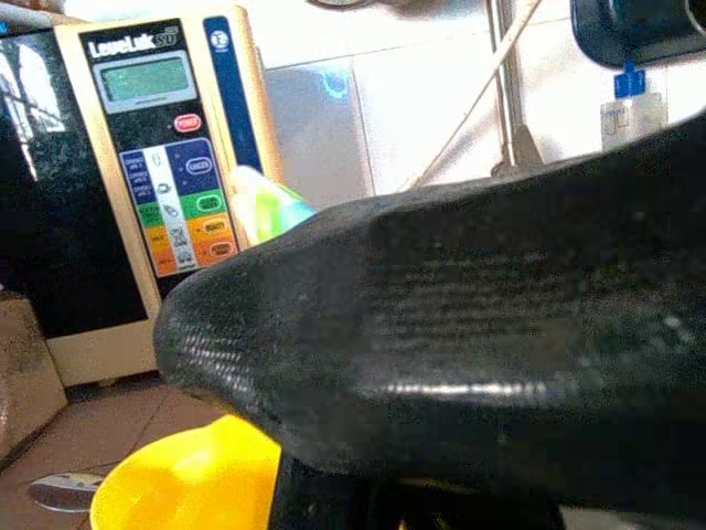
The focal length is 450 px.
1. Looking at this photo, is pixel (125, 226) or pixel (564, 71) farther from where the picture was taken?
Pixel (564, 71)
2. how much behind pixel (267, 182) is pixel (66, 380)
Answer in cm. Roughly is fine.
24 centimetres
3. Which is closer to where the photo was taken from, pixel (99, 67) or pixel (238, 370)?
Pixel (238, 370)
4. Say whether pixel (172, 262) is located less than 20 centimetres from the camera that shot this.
No
